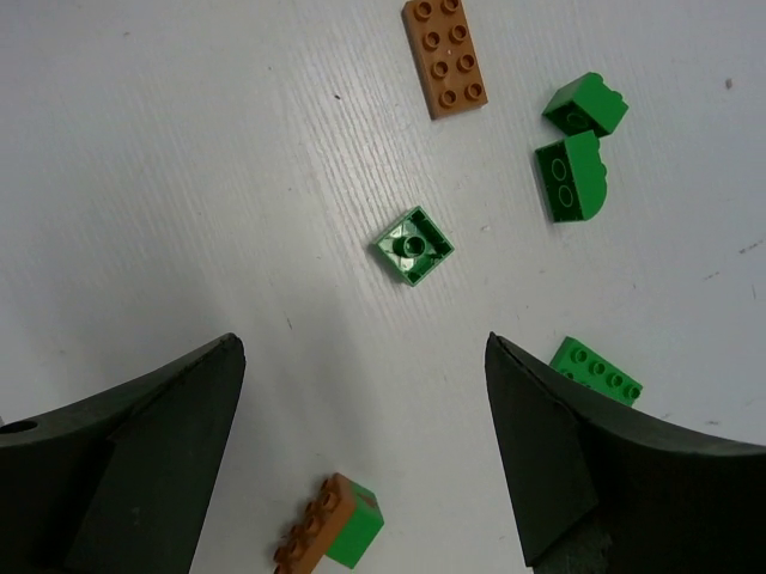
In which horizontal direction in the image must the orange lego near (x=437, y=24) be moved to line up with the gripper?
left
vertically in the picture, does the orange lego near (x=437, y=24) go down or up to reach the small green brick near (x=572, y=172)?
down
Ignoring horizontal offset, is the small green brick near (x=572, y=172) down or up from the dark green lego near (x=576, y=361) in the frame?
up
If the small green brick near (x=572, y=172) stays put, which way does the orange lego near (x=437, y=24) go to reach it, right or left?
right
